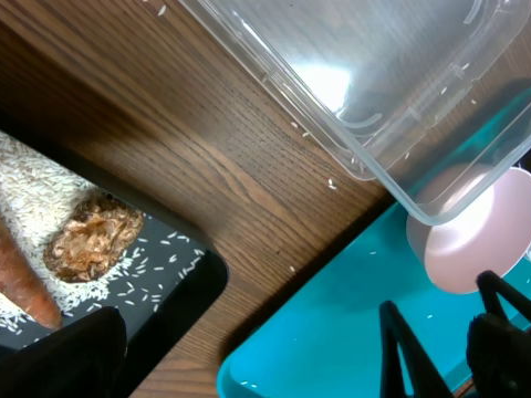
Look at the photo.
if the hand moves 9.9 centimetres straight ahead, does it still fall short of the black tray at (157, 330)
Yes
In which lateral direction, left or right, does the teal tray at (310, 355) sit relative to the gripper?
Right
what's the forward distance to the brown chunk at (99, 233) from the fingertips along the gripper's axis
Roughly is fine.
12 centimetres
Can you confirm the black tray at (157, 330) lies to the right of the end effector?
No
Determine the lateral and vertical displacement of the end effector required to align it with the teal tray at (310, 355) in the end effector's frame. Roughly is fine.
1 centimetre to the right / 23 centimetres down
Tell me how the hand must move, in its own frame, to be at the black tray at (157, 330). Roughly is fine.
11 centimetres to the left / 14 centimetres down / 13 centimetres forward
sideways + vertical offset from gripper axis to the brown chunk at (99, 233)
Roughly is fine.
12 centimetres to the left / 4 centimetres down
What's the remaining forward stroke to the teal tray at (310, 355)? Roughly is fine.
18 centimetres
